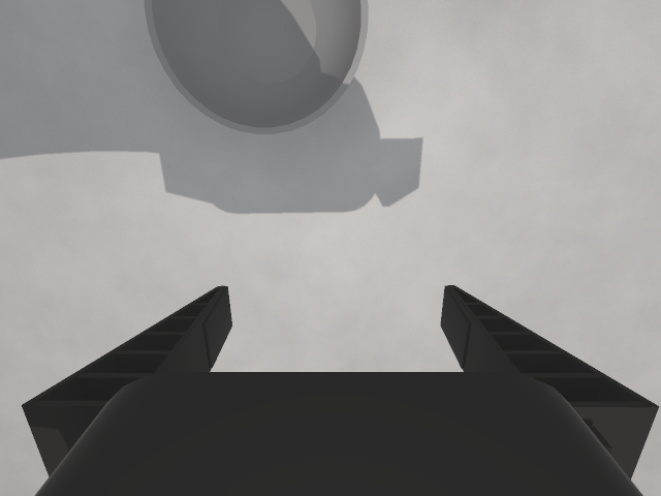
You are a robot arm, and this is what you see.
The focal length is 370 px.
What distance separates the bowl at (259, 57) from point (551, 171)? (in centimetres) 17 cm
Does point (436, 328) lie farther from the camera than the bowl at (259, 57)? yes
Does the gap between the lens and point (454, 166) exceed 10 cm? yes
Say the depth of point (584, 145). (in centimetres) 20 cm
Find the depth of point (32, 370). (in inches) 10 in
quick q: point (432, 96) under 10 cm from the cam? no
